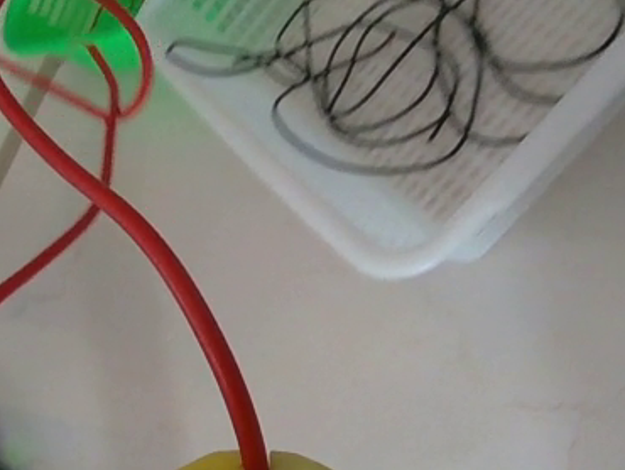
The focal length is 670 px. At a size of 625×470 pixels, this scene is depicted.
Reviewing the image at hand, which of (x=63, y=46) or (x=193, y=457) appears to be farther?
(x=63, y=46)

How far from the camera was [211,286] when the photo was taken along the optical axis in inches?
20.14

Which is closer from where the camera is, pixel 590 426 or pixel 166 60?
pixel 590 426

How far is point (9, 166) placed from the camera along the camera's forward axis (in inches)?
30.81

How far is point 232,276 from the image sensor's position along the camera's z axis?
50.5 cm

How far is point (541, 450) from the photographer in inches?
13.77

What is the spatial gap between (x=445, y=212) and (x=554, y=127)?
13.1cm

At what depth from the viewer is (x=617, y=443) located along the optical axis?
13.13 inches

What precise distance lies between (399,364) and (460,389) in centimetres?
4.1

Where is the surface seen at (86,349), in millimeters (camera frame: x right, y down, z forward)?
(-197, 100, 562)

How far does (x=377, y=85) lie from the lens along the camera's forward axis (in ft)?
1.54

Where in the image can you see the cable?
[178,279]

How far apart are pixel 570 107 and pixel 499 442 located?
178 millimetres

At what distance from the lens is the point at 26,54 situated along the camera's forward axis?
0.63 meters

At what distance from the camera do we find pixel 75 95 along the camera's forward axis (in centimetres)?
72.4

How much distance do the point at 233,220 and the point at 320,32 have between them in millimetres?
166

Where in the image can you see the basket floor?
[453,191]

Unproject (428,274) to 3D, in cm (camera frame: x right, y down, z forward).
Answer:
(7.1, 2.5, 42.0)

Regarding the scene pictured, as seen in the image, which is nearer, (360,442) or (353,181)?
(360,442)
